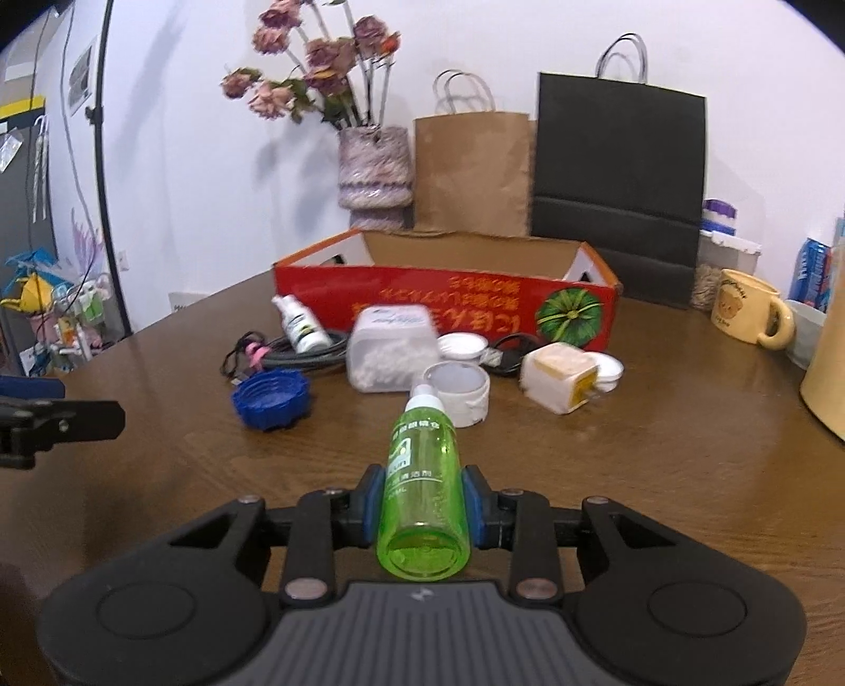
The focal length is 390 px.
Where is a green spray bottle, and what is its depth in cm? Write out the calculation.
Location: (423, 475)
Endpoints: (383, 488), (462, 478)
Size in pixels = sqrt((462 - 383)^2 + (488 - 478)^2) = 80 px
True size: about 2.6 cm
Depth = focal length * true size / size in pixels = 390 * 2.6 / 80 = 12.7 cm
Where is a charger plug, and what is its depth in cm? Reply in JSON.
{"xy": [563, 378], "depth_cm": 25.0}
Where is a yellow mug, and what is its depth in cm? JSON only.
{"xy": [750, 314], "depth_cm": 36.7}
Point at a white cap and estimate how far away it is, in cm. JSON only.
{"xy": [463, 345], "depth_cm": 31.9}
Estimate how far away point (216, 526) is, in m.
0.075
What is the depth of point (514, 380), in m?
0.304
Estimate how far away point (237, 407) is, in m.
0.237
